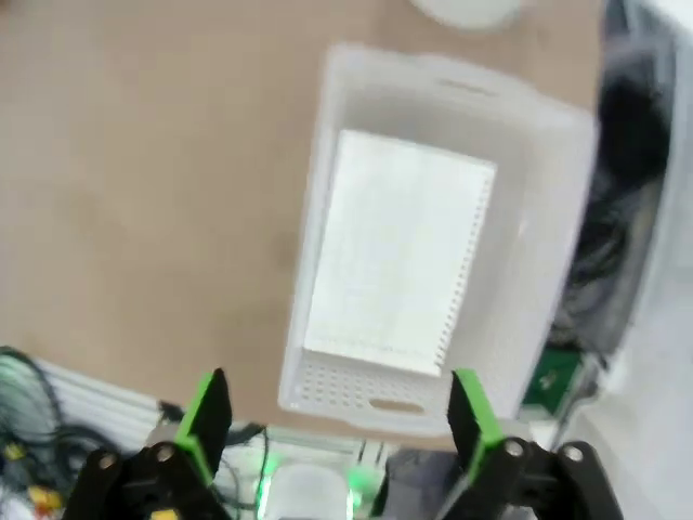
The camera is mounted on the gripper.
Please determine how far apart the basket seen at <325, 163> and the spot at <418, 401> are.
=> 235 mm
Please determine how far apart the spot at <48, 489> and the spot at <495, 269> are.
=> 1020 mm
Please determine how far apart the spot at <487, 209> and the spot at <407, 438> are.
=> 272 mm
